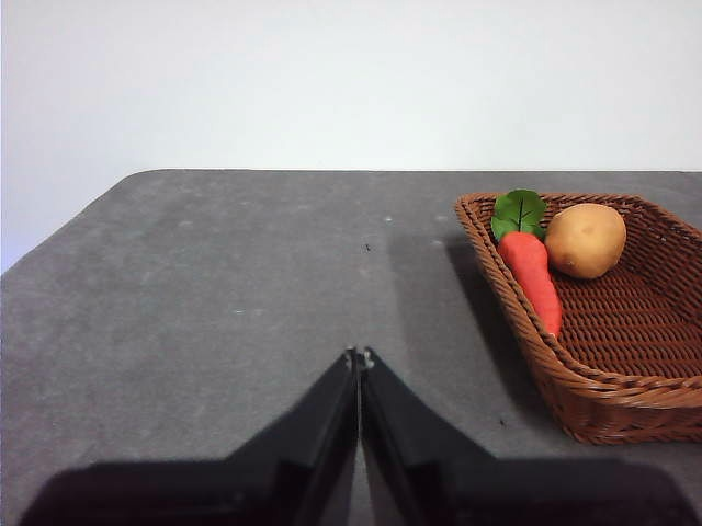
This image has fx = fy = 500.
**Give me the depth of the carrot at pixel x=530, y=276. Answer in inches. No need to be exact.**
~15 inches

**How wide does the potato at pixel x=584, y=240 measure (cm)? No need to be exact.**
~7 centimeters

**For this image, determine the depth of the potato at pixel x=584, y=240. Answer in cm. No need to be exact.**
~41 centimeters

